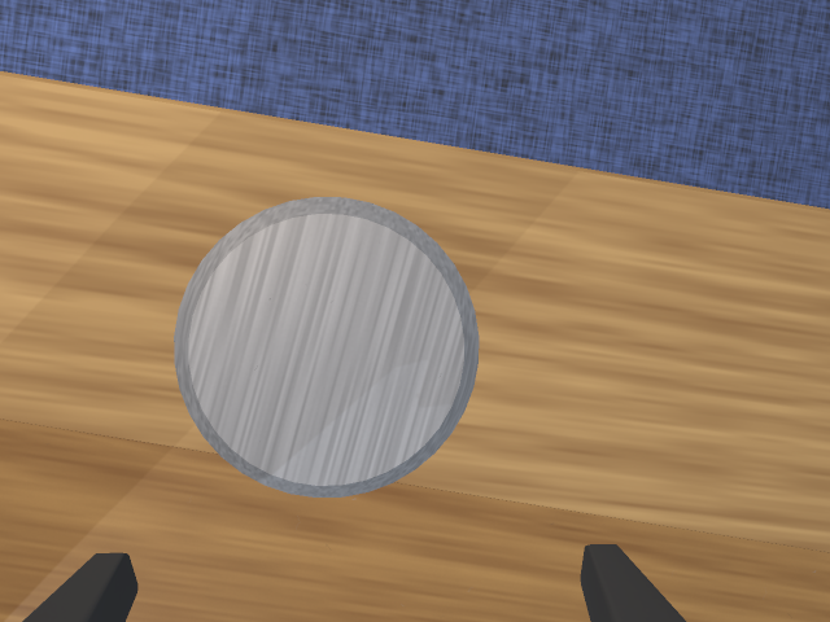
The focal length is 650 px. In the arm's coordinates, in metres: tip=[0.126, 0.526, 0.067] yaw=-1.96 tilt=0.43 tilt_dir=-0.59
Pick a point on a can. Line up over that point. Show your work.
Can: at (326, 347)
Where the gripper would land: (355, 402)
Error right in the image ≈ -0.005 m
Error up in the image ≈ 0.037 m
Image right, in the arm's axes = (cos(yaw), sin(yaw)) = (cos(-1.96), sin(-1.96)) = (-0.379, -0.925)
Image up, in the arm's axes = (-sin(yaw), cos(yaw)) = (0.925, -0.379)
Move = error right · image right + error up · image up = -0.005 · (-0.379, -0.925) + 0.037 · (0.925, -0.379) = (0.036, -0.009) m
Target = tip + move = (0.126, 0.526) + (0.036, -0.009) = (0.162, 0.517) m
Distance to move = √(0.036² + (-0.009)²) = 0.037 m
Lined up already (within 0.02 m)? 0.037 ≥ 0.02, so no
